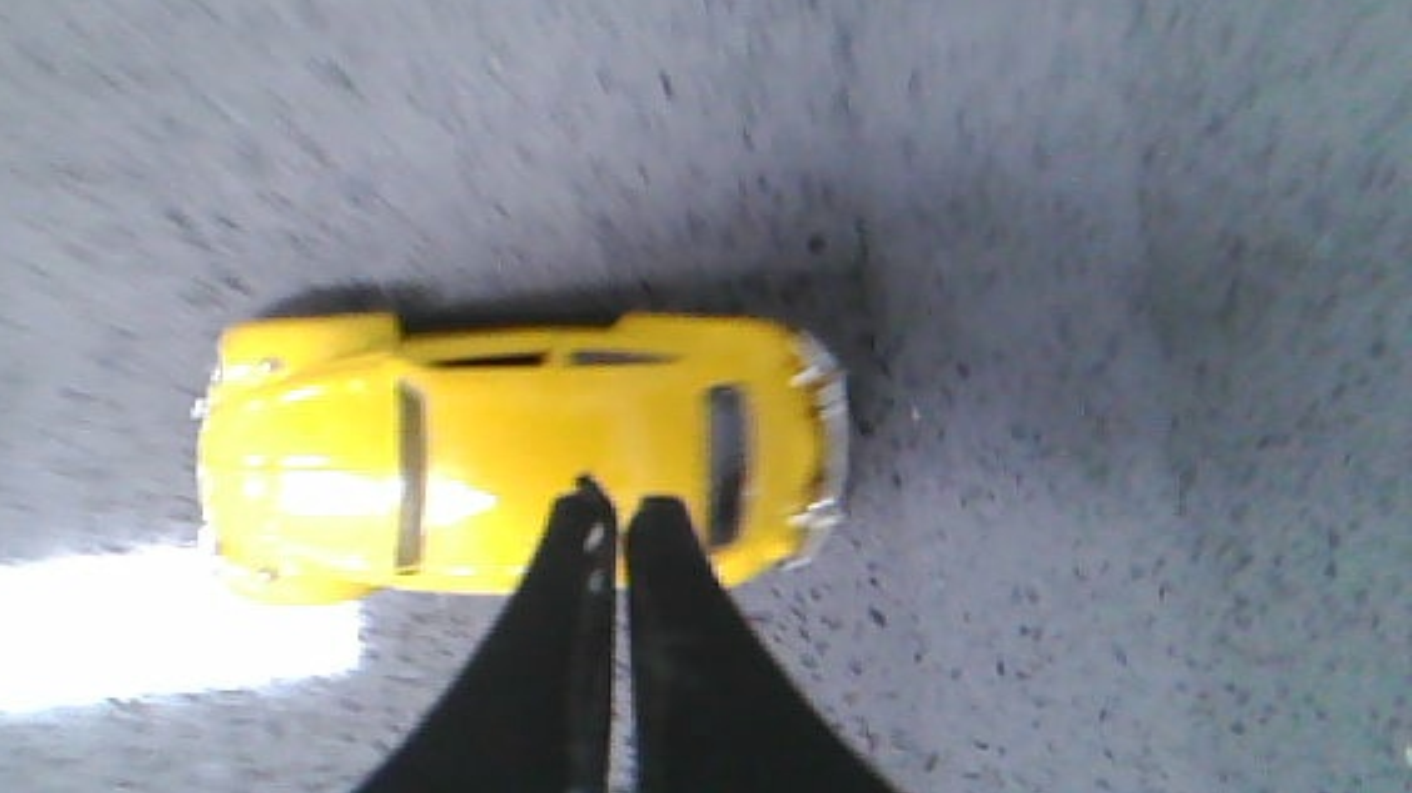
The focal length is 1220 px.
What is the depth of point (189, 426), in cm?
22.6
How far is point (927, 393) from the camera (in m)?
0.238
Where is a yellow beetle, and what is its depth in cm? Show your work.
Location: (374, 456)
Endpoints: (200, 464), (845, 433)
Apparent span = √((845 - 200)² + (464 - 433)²) = 646 px
Real span ≈ 10.8 cm
Depth = focal length × real span / apparent span = 1220 × 10.8 / 646 = 20.4 cm
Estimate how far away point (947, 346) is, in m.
0.239
